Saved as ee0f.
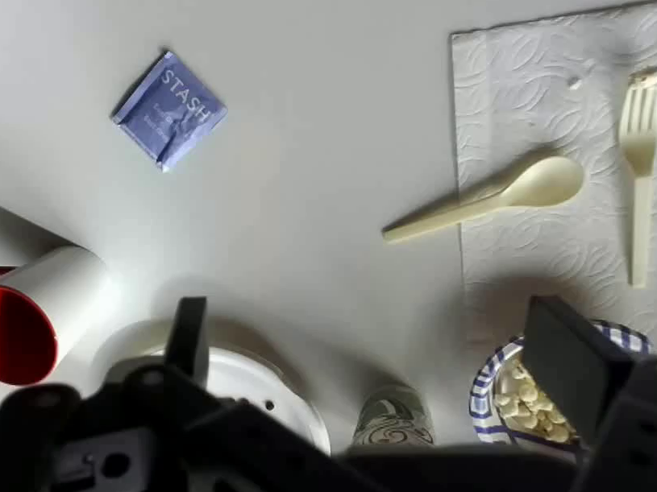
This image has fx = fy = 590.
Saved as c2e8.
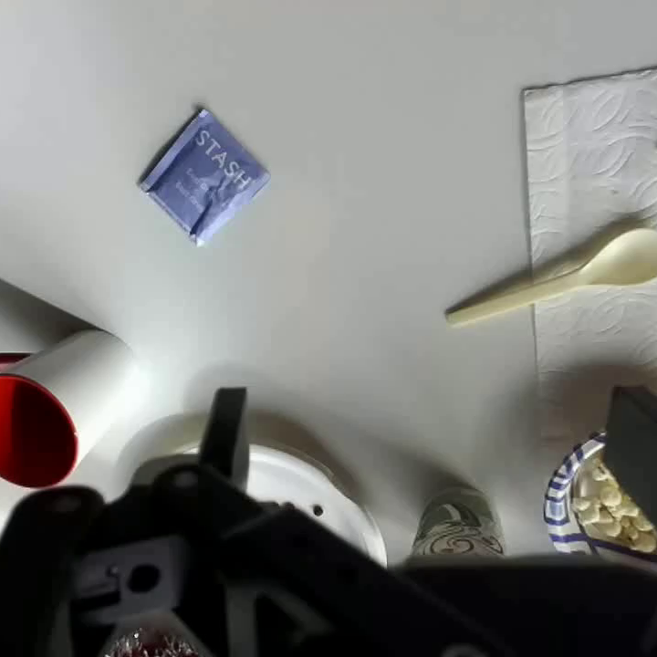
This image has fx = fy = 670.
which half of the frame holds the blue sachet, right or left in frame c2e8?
Left
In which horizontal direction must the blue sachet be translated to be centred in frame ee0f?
Right
